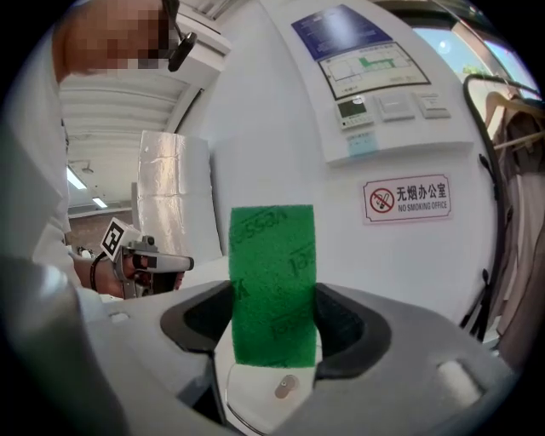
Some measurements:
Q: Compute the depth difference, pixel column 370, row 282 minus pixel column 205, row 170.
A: My estimate is -33.8cm.
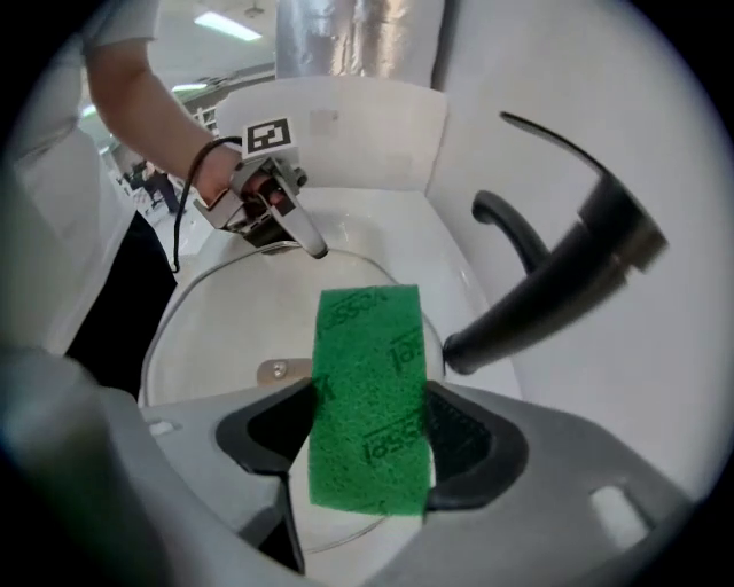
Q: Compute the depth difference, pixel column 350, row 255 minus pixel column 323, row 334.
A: My estimate is 14.4cm.
